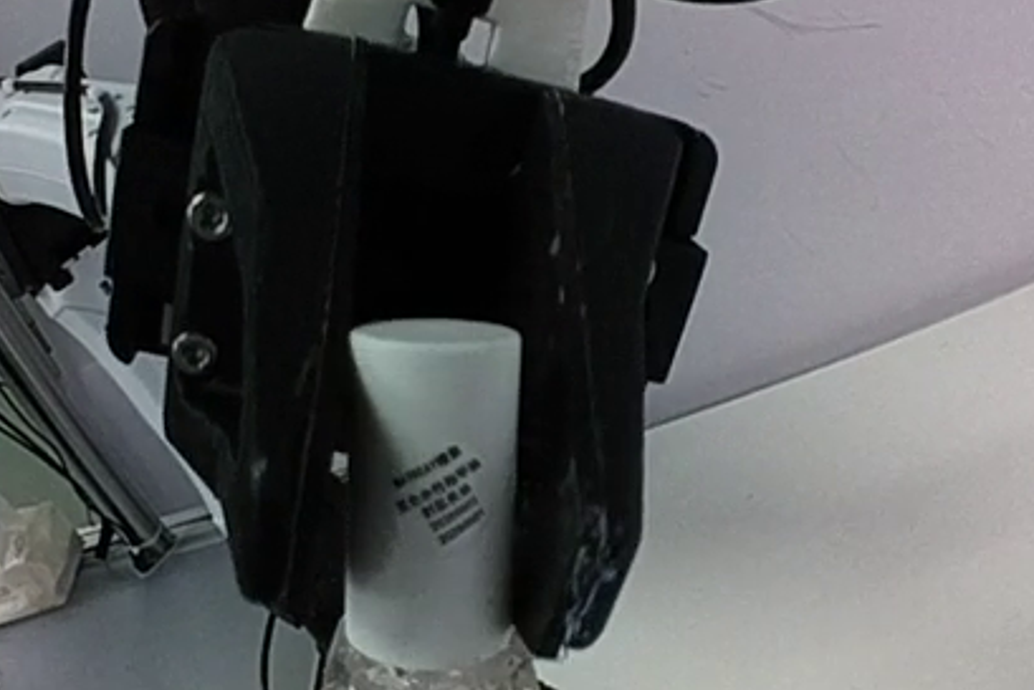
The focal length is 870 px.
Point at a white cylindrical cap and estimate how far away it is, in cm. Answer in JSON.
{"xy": [438, 380], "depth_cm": 7.4}
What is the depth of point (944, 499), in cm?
49.7
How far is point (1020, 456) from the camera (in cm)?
49.2
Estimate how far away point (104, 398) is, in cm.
74.8
